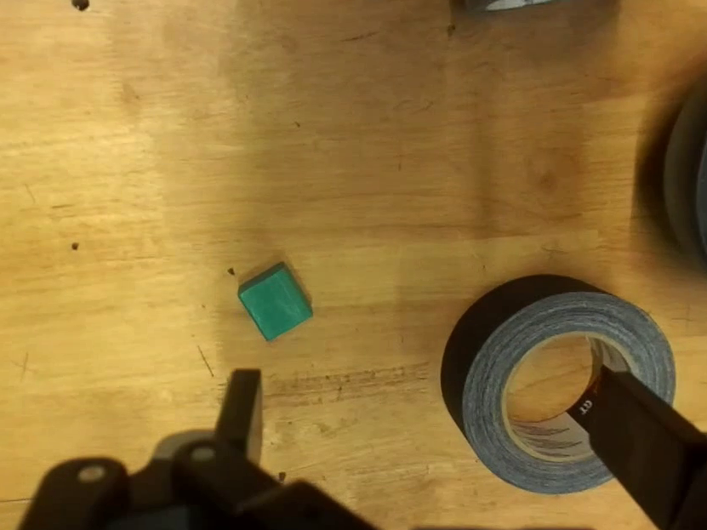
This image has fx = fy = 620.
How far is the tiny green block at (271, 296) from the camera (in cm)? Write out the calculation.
Actual size ≈ 3.7 cm
Opposite edges: (259, 275), (291, 328)
Apparent size = sqrt((291 - 259)^2 + (328 - 275)^2) = 62 px
Distance = focal length * actual size / apparent size = 620 * 3.7 / 62 = 37.0 cm
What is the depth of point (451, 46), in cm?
35.5
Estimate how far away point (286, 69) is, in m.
0.352
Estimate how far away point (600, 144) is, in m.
0.376
